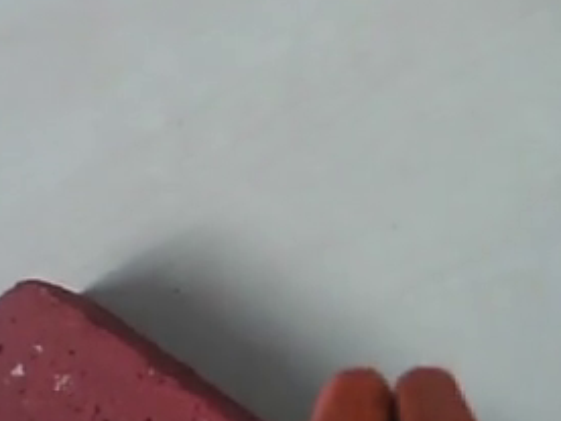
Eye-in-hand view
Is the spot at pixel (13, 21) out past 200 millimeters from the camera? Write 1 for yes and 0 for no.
1
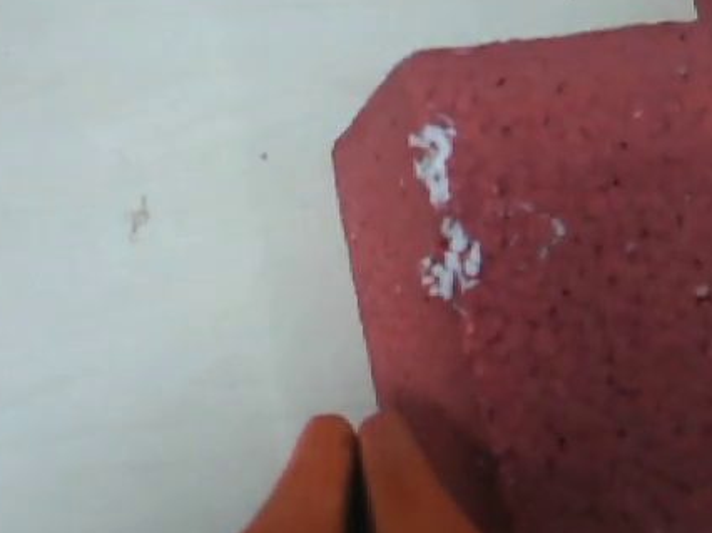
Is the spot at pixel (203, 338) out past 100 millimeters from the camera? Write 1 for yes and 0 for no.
1
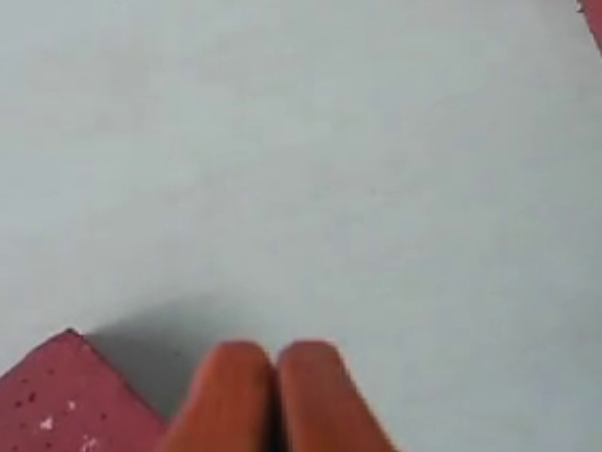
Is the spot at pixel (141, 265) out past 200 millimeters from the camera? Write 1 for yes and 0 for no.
1
